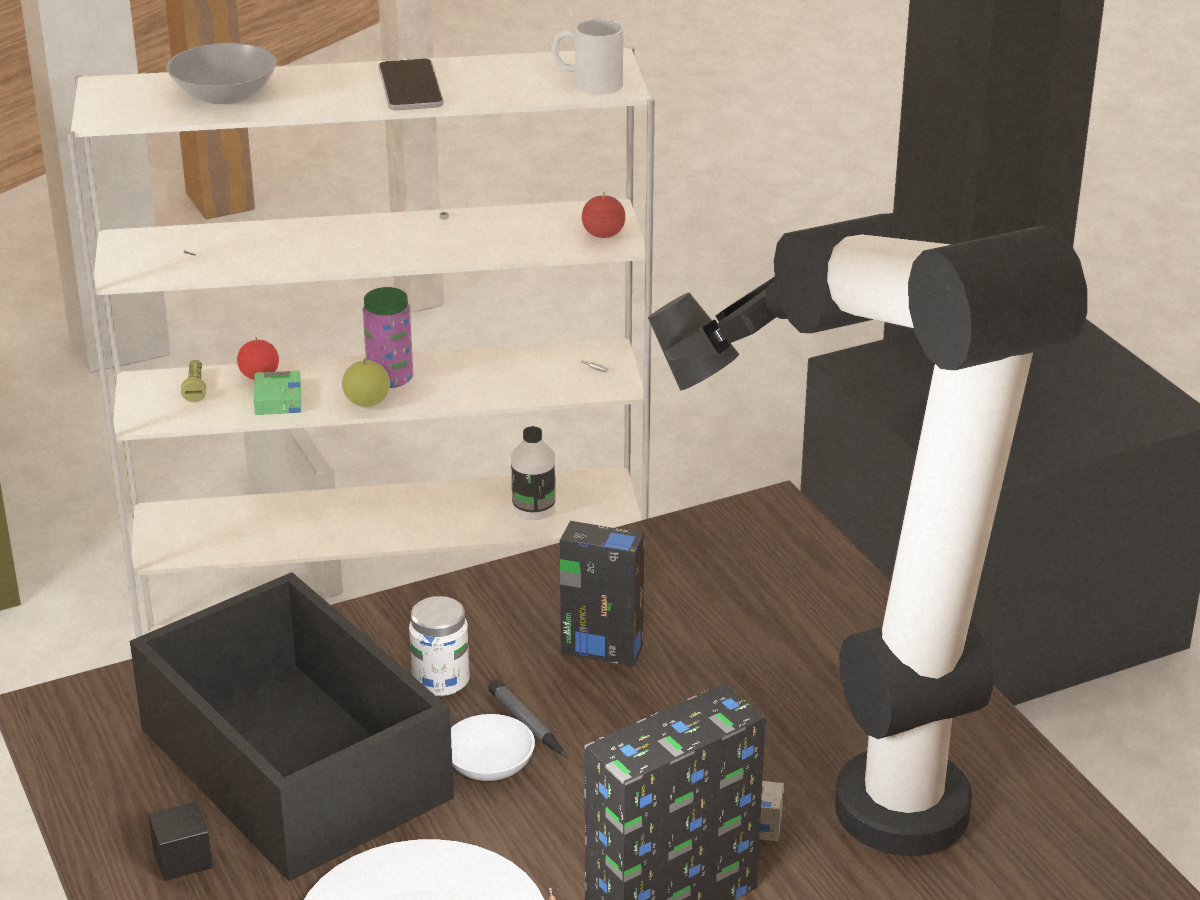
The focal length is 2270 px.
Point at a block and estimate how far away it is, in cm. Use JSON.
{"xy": [180, 841], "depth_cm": 223.8}
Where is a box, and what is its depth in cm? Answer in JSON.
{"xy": [676, 803], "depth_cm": 211.1}
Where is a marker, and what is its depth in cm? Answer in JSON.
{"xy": [525, 716], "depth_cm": 244.9}
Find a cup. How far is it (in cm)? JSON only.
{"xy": [678, 328], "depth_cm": 256.4}
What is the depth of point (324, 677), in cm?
249.0
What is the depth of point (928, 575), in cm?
210.9
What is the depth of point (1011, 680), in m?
3.609
